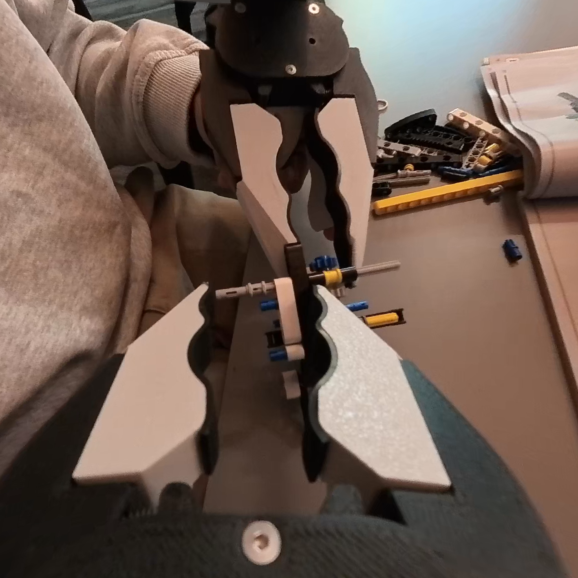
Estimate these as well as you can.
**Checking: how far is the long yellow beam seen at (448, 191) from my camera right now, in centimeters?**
about 25.5 cm

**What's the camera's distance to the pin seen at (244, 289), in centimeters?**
about 15.4 cm

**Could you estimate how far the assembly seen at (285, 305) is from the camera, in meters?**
about 0.151 m

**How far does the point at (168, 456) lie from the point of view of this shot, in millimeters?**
about 61 mm

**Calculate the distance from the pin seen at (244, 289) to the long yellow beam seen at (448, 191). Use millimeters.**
about 182 mm

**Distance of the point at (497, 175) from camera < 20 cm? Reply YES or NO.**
NO

